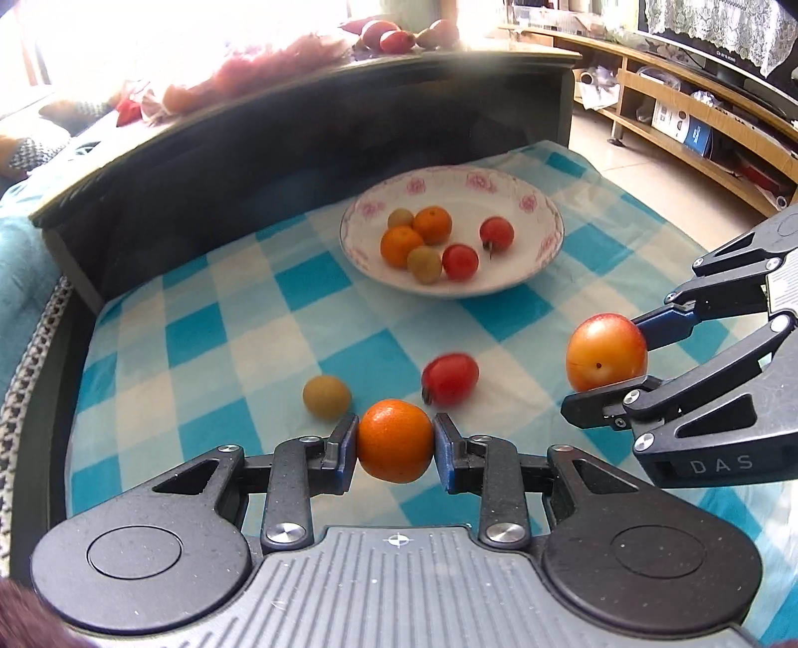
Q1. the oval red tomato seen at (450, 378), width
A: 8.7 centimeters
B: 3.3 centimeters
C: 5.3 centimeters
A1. B: 3.3 centimeters

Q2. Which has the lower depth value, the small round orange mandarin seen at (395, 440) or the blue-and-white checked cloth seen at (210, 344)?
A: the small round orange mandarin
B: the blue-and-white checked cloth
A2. A: the small round orange mandarin

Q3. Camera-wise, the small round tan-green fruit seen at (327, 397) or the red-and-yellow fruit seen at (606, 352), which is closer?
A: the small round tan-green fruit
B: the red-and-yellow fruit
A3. B: the red-and-yellow fruit

